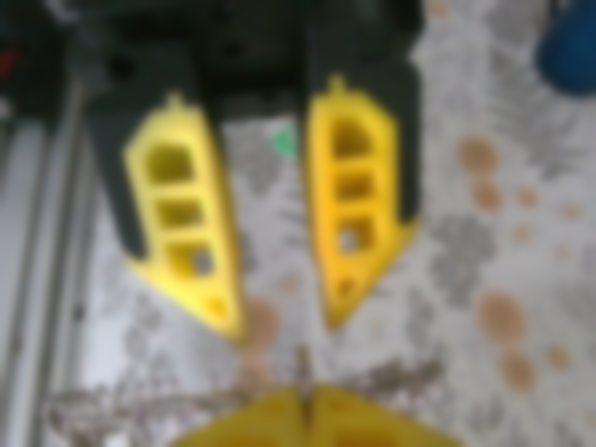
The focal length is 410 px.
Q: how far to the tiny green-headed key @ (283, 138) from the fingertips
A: Around 0.286 meters.
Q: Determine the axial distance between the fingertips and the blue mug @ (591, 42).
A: Around 0.327 meters.
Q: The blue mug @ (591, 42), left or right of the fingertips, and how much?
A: 0.256 meters right.
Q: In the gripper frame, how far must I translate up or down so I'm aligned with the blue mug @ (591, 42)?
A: 0.087 meters up.
